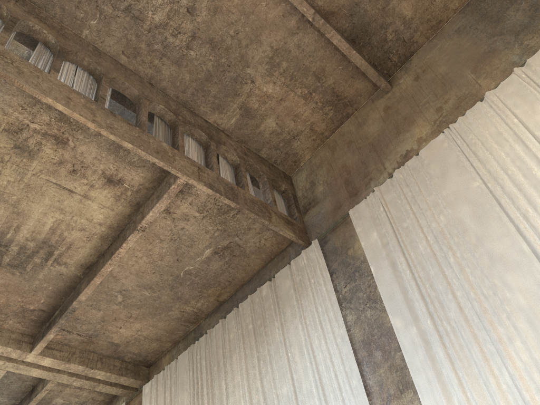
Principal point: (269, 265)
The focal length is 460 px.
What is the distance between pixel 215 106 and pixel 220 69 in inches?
34.8

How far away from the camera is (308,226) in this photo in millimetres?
11405

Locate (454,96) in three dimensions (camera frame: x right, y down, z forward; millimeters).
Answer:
(3736, -3415, 9368)

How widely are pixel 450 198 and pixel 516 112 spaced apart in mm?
1749

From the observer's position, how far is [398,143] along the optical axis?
33.1 feet

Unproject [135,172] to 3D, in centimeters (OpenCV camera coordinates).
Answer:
(-275, -190, 947)

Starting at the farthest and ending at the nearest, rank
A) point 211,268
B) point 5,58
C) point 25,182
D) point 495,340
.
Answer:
point 211,268 → point 25,182 → point 5,58 → point 495,340

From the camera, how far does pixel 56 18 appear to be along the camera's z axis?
9179mm

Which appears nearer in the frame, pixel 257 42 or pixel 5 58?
pixel 5 58

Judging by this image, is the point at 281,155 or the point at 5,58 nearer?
the point at 5,58

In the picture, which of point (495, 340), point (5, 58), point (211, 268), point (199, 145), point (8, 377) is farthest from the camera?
point (8, 377)

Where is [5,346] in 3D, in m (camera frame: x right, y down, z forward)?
(-6.97, 2.15, 12.22)

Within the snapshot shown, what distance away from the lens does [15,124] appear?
27.5ft

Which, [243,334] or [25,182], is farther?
[243,334]

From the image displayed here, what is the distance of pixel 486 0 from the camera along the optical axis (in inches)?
382

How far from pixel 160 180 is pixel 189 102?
2378 mm

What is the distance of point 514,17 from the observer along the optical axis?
8959mm

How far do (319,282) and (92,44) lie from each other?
6904 mm

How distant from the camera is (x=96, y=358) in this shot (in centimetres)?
1388

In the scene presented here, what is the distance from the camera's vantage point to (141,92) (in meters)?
9.84

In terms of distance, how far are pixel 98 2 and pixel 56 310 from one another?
7442mm

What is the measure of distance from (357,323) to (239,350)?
349cm

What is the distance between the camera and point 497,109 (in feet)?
27.1
